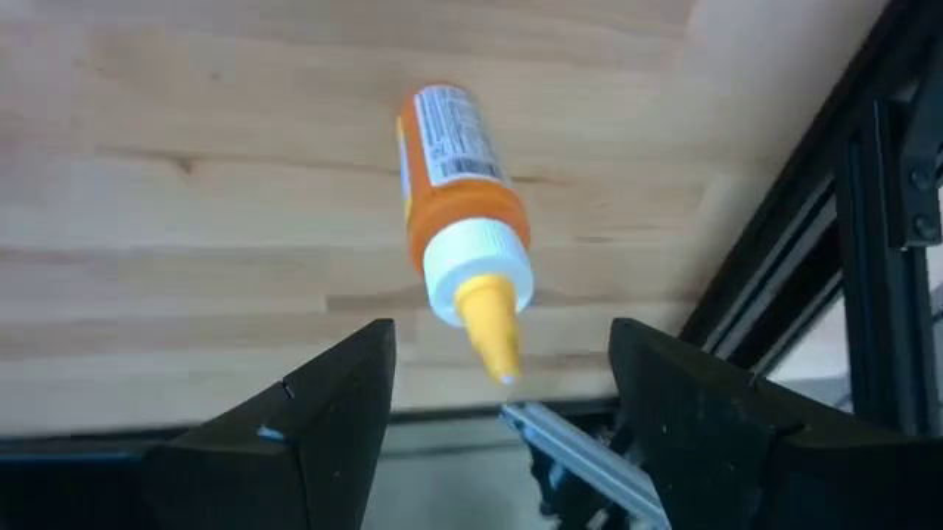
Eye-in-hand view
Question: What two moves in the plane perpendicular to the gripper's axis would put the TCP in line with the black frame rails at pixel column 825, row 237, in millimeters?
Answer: right by 180; down by 20

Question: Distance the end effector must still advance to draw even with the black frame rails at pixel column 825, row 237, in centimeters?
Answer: 14.8

